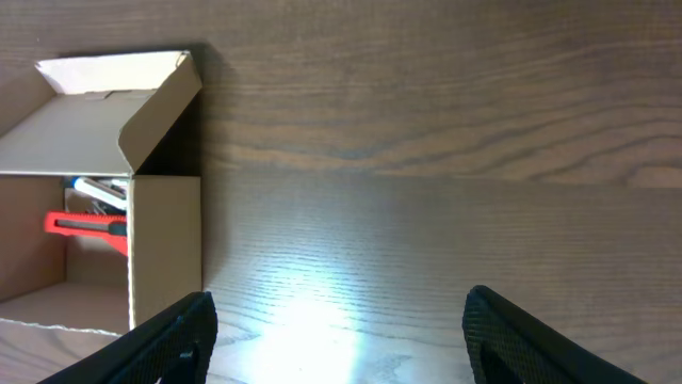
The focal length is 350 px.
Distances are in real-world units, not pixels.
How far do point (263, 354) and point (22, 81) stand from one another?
0.40 meters

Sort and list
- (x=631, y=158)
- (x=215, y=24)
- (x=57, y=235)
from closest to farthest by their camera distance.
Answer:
(x=631, y=158)
(x=215, y=24)
(x=57, y=235)

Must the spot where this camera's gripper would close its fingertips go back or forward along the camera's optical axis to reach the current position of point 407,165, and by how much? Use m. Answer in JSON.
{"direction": "forward", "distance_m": 0.240}

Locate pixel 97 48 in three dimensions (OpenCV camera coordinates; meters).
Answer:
(-0.279, -0.165, 0.398)

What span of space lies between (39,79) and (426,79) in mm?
430

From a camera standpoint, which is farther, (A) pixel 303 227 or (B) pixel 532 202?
(A) pixel 303 227

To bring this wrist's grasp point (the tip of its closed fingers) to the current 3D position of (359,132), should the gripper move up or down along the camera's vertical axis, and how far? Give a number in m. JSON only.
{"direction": "up", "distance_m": 0.092}

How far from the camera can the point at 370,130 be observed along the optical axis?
339 millimetres

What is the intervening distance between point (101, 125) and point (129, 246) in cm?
14.0

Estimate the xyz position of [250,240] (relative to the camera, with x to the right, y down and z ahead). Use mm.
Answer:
(-94, 54, 373)

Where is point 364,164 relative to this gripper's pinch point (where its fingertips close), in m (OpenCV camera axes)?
(0.027, -0.060, 0.248)

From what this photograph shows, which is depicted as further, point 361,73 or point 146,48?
point 146,48

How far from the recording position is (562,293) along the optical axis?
1.027 feet

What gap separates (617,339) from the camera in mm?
306

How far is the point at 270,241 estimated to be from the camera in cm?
36.9

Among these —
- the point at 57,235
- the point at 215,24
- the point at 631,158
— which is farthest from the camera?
the point at 57,235

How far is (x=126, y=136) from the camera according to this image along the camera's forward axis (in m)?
0.27

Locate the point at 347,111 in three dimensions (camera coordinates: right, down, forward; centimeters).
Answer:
(1.0, -7.8, 34.3)

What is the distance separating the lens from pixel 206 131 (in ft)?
1.23

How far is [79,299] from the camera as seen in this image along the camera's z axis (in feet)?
1.23

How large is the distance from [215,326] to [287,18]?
1.085ft

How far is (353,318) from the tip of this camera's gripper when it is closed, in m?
0.28

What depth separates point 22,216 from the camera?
1.210 ft

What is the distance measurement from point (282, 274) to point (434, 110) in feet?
0.74

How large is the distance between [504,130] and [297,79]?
205mm

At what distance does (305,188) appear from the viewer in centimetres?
35.7
